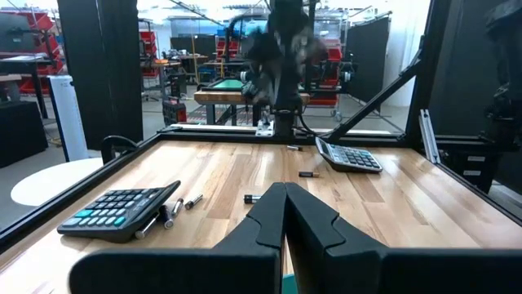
Input: In a left-right mirrored copy of the photo, which side of the black-and-copper battery at pixel (x=249, y=198) is the dark calculator at pixel (x=111, y=219) on, left or right?
Output: Right
Input: Does nudging the dark calculator at pixel (x=111, y=219) on its right side, as the camera sees it, move it farther or closer, relative to the black-and-copper battery at pixel (x=249, y=198)?
Output: Farther
